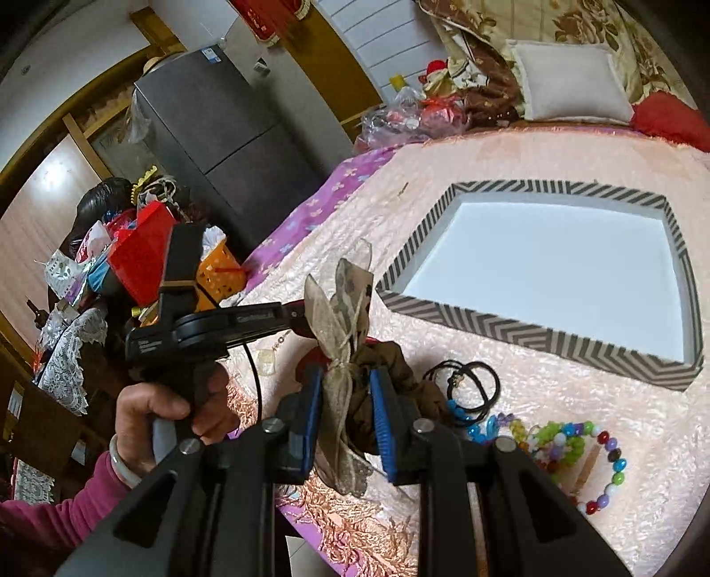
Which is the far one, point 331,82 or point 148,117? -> point 331,82
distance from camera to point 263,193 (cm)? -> 130.4
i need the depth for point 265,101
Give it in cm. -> 144.5
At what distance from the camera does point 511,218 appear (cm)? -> 28.9
